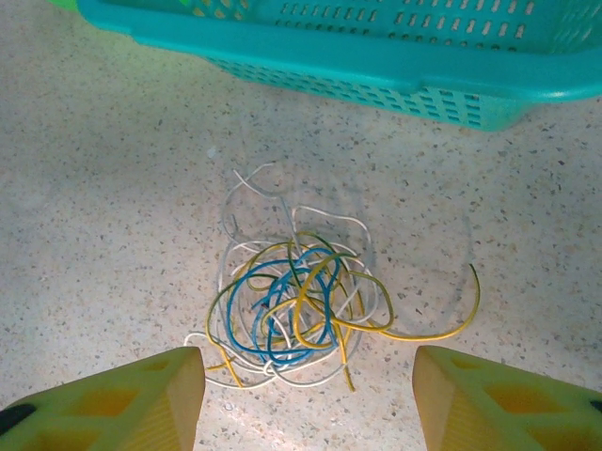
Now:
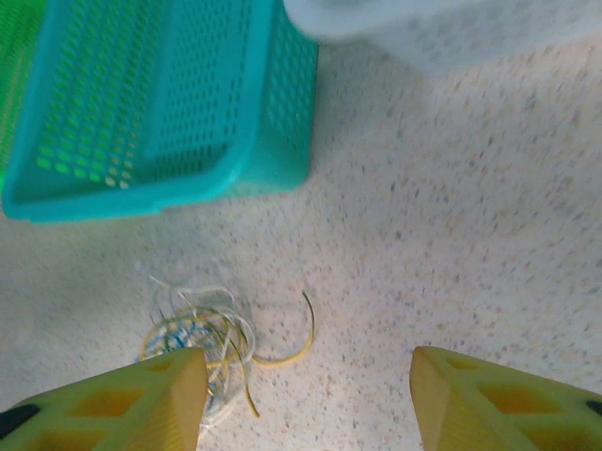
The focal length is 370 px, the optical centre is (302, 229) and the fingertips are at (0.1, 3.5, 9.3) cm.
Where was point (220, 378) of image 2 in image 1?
[307, 327]
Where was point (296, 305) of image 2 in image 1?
[448, 275]
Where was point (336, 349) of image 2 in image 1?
[494, 347]
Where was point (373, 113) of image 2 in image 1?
out of view
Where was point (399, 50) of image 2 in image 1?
out of view
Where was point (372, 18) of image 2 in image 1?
out of view
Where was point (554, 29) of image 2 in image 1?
out of view
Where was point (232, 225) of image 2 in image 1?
[374, 145]
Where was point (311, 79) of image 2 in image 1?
out of view
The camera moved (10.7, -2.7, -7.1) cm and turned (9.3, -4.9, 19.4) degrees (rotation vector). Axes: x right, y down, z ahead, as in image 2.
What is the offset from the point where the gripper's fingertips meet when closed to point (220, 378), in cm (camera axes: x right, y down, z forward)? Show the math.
In image 1: (307, 327)
Lens distortion: small
Without the rotation = (307, 327) rotated by (-9.3, 4.9, -19.4) degrees = (385, 381)
Parallax in x = 385 − 220 = 165 px
Pixels from centre = 385 − 302 = 83 px
Depth = (focal length × move right − pixels from centre × move ahead) ÷ parallax = (370 × 10.7 − 83 × (-7.1)) ÷ 165 = (3959 − (-589.3)) ÷ 165 = 4548.3 ÷ 165 = 27.6 cm
Right of the camera = (x − centre x) × depth ÷ focal length = (220 − 302) × 27.6 ÷ 370 = -6.1 cm
Down from the camera = (y − centre y) × depth ÷ focal length = (378 − 229) × 27.6 ÷ 370 = 11.1 cm
Offset = (right, down, depth) − fingertips = (-6.1, 11.1, 27.6) − (0.1, 3.5, 9.3) = (-6.2, 7.6, 18.3) cm
Is that point where the fingertips would close? no
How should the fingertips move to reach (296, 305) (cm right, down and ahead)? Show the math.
In image 1: (448, 275)
Lens distortion: small
Without the rotation = (448, 275) rotated by (-9.3, 4.9, -19.4) degrees = (507, 279)
Parallax in x = 507 − 296 = 211 px
Pixels from centre = 507 − 302 = 205 px
Depth = (focal length × move right − pixels from centre × move ahead) ÷ parallax = (370 × 10.7 − 205 × (-7.1)) ÷ 211 = (3959 − (-1455.5)) ÷ 211 = 5414.5 ÷ 211 = 25.7 cm
Right of the camera = (x − centre x) × depth ÷ focal length = (296 − 302) × 25.7 ÷ 370 = -0.4 cm
Down from the camera = (y − centre y) × depth ÷ focal length = (305 − 229) × 25.7 ÷ 370 = 5.3 cm
Offset = (right, down, depth) − fingertips = (-0.4, 5.3, 25.7) − (0.1, 3.5, 9.3) = (-0.5, 1.8, 16.4) cm
Is that point where the fingertips would close? no
